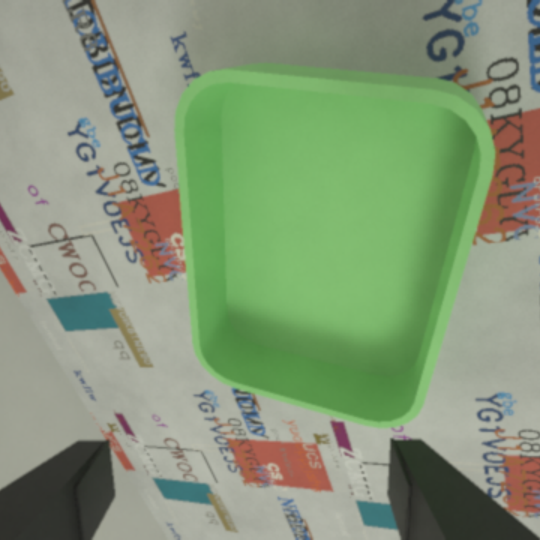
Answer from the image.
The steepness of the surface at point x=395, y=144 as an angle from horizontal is 0 degrees.
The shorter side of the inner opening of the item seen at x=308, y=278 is 0.108 m.
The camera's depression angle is 54 degrees.
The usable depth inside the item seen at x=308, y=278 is 0.032 m.
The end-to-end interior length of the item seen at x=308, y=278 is 0.145 m.
